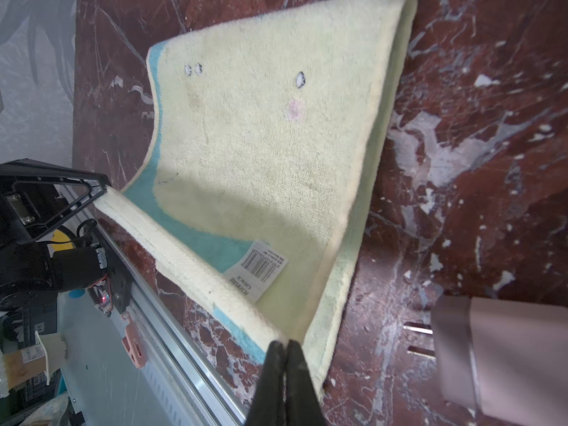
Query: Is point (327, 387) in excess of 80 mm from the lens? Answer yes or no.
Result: Yes
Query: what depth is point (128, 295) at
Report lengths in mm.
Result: 374 mm
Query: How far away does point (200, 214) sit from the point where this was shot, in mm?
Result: 203 mm
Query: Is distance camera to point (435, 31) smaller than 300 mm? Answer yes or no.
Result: Yes
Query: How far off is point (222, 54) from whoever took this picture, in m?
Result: 0.199 m
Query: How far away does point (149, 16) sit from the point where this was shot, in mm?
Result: 289 mm
